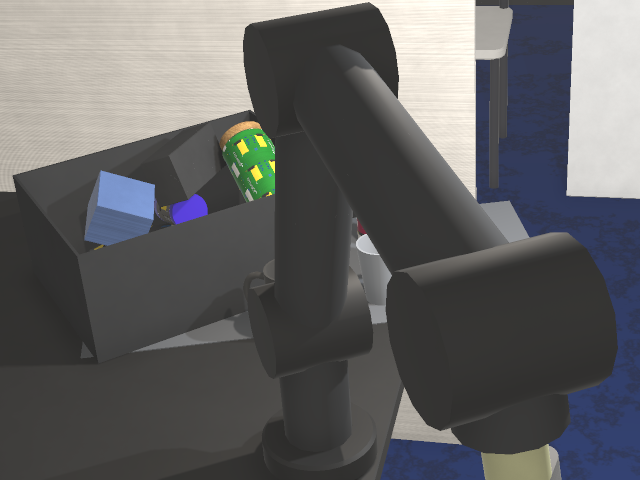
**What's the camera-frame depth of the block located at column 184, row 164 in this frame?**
Depth: 1.72 m.

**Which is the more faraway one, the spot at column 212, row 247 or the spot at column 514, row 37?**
I think the spot at column 514, row 37.

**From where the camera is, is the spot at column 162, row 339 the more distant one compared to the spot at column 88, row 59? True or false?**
false

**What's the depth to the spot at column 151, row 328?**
1.62 m or so.

